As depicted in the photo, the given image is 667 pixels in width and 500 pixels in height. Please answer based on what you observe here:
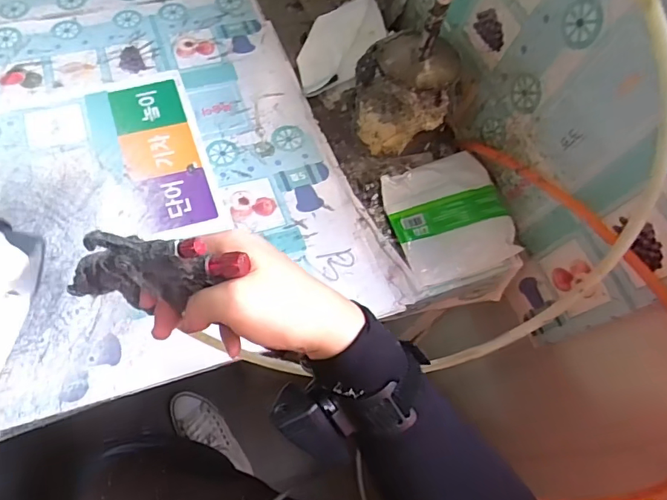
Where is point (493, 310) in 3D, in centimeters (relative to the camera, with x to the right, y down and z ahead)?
(20.7, 8.1, 69.0)

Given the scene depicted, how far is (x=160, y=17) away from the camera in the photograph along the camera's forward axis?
2.136ft

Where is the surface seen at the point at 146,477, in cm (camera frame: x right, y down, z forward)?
(-24.3, 29.4, 59.0)

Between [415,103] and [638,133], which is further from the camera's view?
[415,103]

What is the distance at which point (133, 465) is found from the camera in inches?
23.42

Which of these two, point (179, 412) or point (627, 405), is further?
point (179, 412)

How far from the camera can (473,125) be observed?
612 mm

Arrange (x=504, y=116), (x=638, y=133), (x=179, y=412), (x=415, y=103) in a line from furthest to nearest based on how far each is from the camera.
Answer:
1. (x=179, y=412)
2. (x=504, y=116)
3. (x=415, y=103)
4. (x=638, y=133)

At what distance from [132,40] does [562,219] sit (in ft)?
1.868

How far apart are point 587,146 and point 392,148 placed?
18.4cm

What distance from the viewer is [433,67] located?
50.5 cm

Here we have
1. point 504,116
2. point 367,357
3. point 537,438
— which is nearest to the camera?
point 367,357

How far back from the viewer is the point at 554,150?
0.519 meters

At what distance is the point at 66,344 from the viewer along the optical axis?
423mm

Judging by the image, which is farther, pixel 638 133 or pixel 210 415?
pixel 210 415

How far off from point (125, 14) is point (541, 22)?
52.4 cm

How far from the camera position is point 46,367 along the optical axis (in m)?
0.411

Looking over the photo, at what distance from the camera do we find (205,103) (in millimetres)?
592

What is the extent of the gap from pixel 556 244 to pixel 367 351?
0.323m

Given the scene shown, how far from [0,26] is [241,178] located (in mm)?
414

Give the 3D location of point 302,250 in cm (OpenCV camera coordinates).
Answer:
(-3.7, 0.0, 52.5)

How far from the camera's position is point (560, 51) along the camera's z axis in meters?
0.478

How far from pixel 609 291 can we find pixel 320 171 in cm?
31.1
